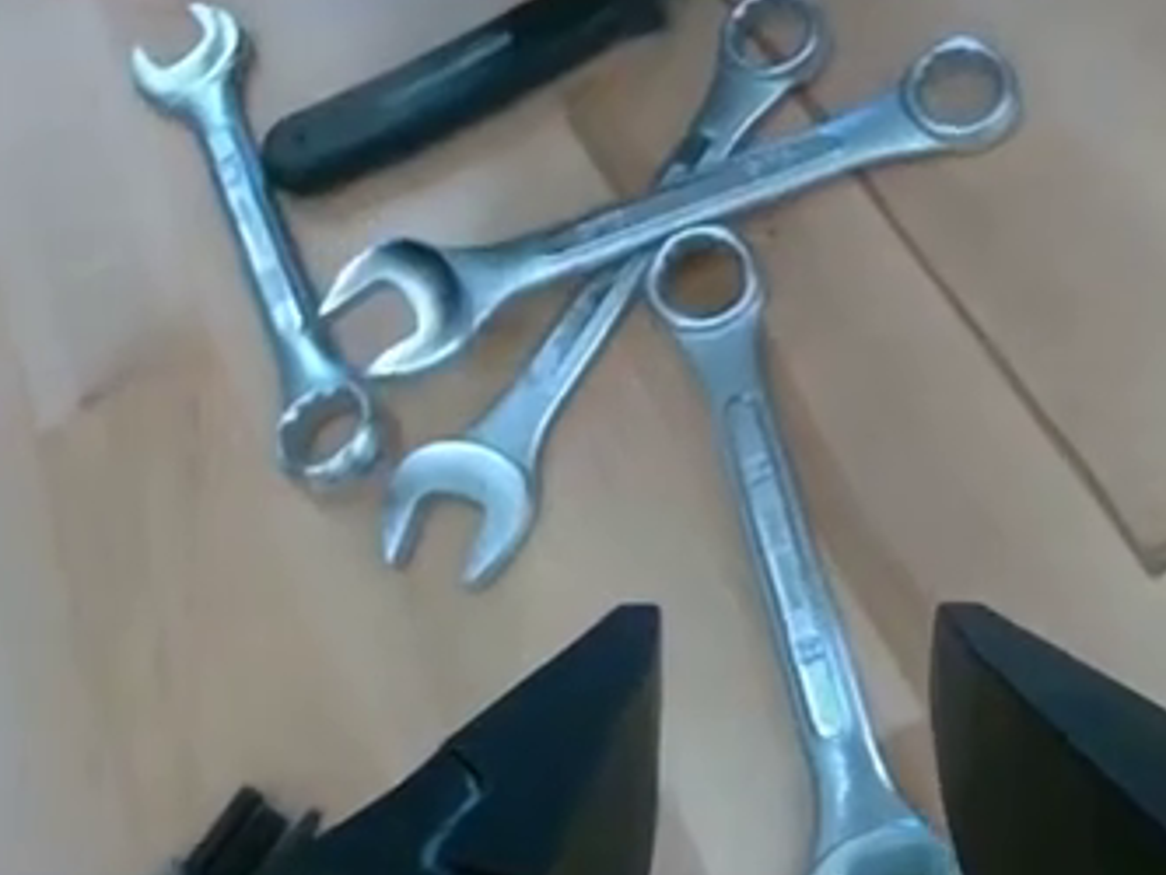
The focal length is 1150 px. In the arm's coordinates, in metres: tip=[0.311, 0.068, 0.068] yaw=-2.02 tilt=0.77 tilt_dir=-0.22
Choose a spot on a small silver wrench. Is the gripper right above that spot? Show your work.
Small silver wrench: pixel (884, 862)
Going straight down, the gripper lands at: (900, 764)
Gap right in the picture ≈ -0.004 m
Gap up in the picture ≈ -0.015 m
Picture right, in the arm's axes = (cos(yaw), sin(yaw)) = (cos(-2.02), sin(-2.02)) = (-0.434, -0.901)
Picture up, in the arm's axes = (-sin(yaw), cos(yaw)) = (0.901, -0.434)
Move = gap right × picture right + gap up × picture up = -0.004 × (-0.434, -0.901) + (-0.015) × (0.901, -0.434) = (-0.012, 0.010) m
Target = tip + move = (0.311, 0.068) + (-0.012, 0.010) = (0.299, 0.078) m
Length of the move = √((-0.012)² + 0.010²) = 0.016 m
Lined up (within 0.02 m)? 0.016 < 0.02, so yes
